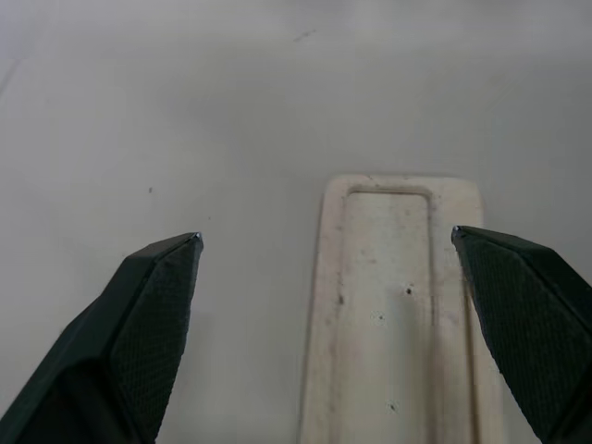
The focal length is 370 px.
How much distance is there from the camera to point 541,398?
0.07 m

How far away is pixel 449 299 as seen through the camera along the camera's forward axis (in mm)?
126

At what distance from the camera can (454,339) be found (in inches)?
4.74

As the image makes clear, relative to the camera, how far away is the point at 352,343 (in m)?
0.12

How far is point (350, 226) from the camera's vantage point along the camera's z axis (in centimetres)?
14.2

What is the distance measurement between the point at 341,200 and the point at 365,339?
0.05 m

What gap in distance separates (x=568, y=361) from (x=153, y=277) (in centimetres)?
7.6

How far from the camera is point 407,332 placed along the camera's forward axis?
4.85 inches

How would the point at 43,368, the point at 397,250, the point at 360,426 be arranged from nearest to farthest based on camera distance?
the point at 43,368 < the point at 360,426 < the point at 397,250

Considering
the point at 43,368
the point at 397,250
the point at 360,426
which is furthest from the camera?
the point at 397,250

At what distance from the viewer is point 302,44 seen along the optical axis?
18.6 cm

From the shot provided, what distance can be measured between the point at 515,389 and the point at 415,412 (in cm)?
4.7

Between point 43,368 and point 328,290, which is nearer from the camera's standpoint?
point 43,368

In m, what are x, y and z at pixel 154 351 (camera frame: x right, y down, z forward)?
(-0.027, 0.025, 0.069)

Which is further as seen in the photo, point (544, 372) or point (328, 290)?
point (328, 290)

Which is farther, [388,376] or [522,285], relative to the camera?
[388,376]

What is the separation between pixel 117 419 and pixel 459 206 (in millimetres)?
127

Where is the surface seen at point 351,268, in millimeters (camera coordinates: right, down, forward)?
(21, 17, 135)

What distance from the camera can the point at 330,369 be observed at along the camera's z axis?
0.396 ft

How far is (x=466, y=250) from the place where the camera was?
94 mm

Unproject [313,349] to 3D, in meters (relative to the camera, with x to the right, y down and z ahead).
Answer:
(0.006, 0.044, 0.124)

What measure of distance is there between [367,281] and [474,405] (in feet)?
0.17
